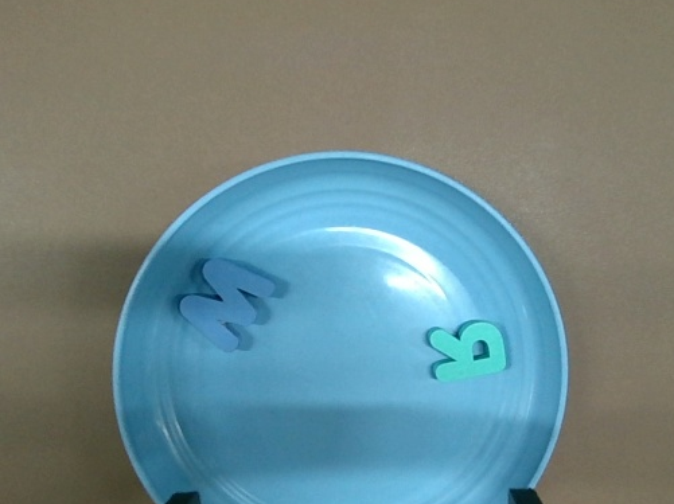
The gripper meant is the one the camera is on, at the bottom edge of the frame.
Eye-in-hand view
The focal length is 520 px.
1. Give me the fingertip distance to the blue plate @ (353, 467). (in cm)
Looks like 8.9 cm.
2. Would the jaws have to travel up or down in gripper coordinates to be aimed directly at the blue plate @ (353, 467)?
It's down in the gripper's frame.
